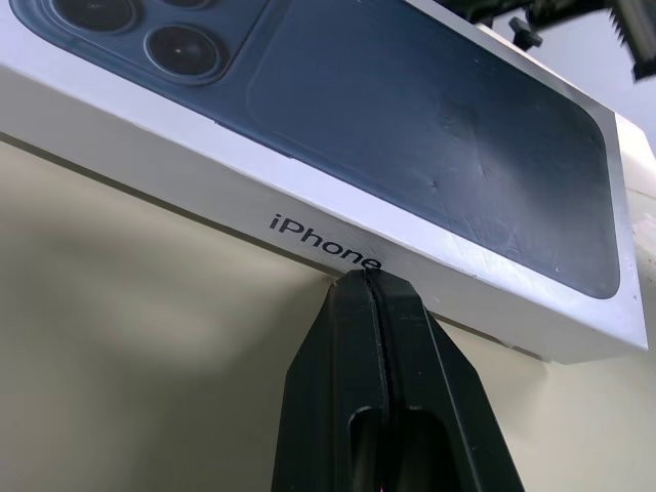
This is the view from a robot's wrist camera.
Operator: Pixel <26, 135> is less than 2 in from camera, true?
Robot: no
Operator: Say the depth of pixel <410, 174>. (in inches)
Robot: 3.9 in
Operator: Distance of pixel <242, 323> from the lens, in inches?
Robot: 3.6 in
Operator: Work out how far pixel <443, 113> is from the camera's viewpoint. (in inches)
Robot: 4.5 in
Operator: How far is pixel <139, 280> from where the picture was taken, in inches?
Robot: 3.4 in
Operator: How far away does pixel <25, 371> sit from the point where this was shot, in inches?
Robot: 2.8 in
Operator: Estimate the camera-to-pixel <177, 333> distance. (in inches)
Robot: 3.3 in
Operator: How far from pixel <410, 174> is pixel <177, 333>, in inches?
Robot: 2.5 in
